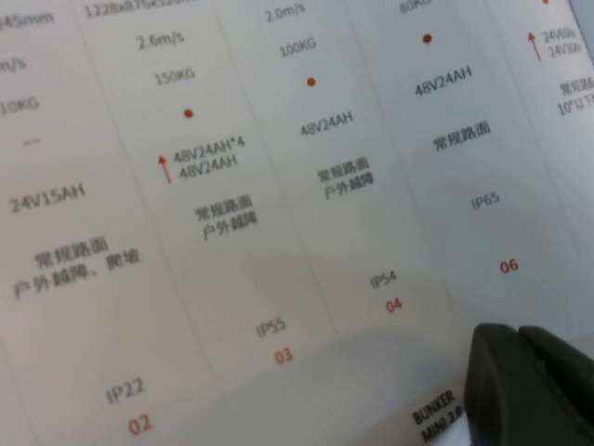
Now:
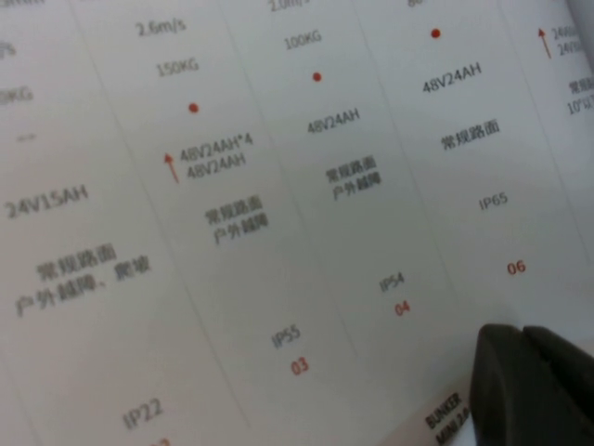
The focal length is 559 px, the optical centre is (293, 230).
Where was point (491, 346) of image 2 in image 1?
on the gripper
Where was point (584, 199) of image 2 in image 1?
out of view
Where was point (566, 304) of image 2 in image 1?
out of view
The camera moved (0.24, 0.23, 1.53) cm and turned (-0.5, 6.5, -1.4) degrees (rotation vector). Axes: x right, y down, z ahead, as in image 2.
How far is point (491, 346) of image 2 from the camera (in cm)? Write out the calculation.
In image 1: it moves with the camera, so can't triangulate
Depth by eye ≈ 10.3 cm
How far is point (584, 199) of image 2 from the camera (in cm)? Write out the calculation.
In image 1: out of view, so can't triangulate
Depth by eye ≈ 14.2 cm
